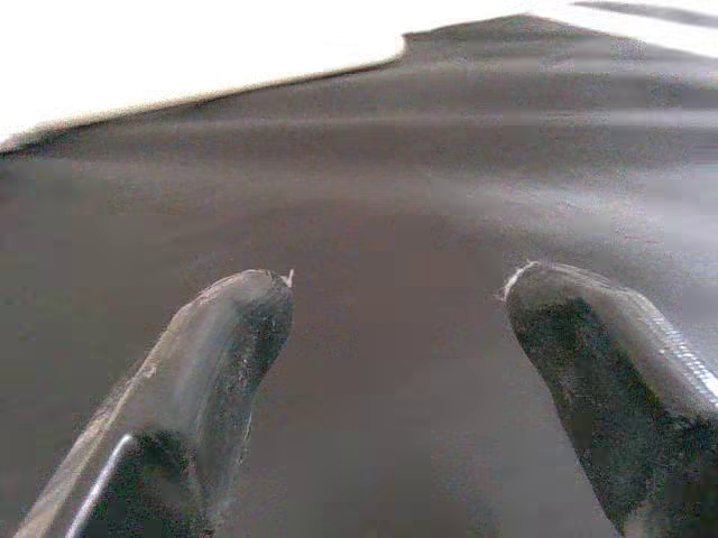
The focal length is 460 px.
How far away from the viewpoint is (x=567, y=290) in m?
0.080

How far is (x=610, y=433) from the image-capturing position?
69 mm

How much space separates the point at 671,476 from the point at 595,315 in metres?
0.024

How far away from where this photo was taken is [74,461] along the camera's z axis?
0.053m

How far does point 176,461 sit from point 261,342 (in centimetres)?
2.7

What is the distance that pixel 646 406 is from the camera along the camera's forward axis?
0.061m

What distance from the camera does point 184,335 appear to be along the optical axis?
0.068 meters

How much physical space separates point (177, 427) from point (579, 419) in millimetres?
64

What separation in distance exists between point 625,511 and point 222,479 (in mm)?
61

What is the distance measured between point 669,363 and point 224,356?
0.063 metres

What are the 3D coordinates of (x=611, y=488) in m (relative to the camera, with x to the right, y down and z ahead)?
(0.038, 0.034, 0.069)

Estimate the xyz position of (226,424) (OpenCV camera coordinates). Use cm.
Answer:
(-2.1, 2.4, 6.8)

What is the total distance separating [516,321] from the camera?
0.098 meters

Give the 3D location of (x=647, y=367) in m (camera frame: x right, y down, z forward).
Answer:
(0.039, 0.014, 0.062)

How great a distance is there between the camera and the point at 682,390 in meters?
0.058

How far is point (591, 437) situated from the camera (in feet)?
0.242

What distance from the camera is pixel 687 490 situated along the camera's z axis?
0.057 meters
